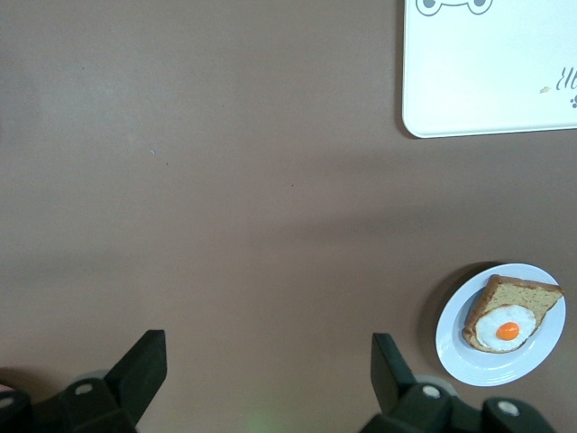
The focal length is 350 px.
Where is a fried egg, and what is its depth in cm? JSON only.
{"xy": [503, 328], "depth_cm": 53.9}
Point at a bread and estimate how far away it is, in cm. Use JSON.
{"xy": [503, 290], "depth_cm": 51.7}
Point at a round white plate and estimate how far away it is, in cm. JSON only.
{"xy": [475, 367], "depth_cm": 57.5}
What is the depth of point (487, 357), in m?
0.580
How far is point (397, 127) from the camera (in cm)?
48.6
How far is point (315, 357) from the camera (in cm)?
56.6
